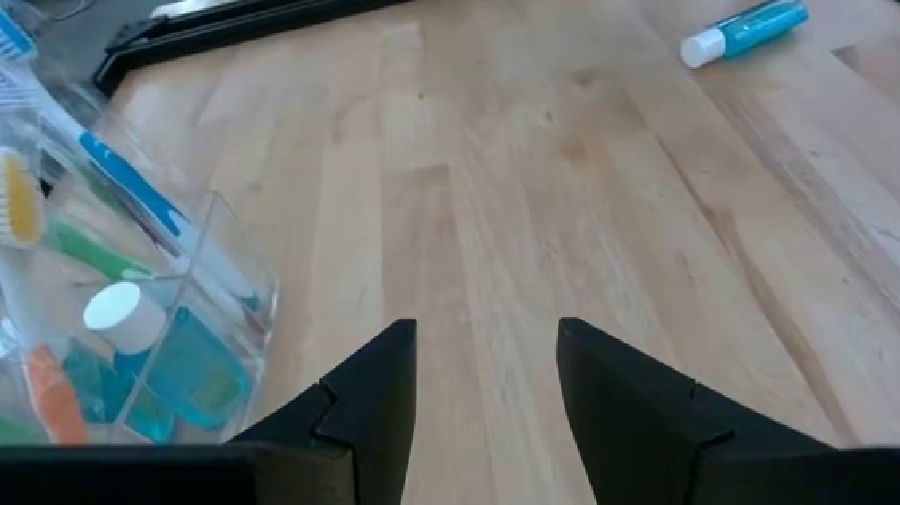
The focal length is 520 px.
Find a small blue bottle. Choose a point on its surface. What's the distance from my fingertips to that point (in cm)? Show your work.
Where the fingertips would meet: at (485, 336), depth: about 11.0 cm
Small blue bottle: at (768, 19), depth: about 36.5 cm
Forward = object depth - fingertip depth = 36.5 - 11.0 = 25.5 cm
Right of the fingertips: about 22.6 cm
Down from the fingertips: about -18.1 cm
Total distance = sqrt(forward^2 + right^2 + down^2) = sqrt(25.5^2 + 22.6^2 + (-18.1)^2) = 38.6 cm
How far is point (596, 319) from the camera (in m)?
0.257
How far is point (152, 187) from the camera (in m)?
0.247
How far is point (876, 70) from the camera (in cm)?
33.1
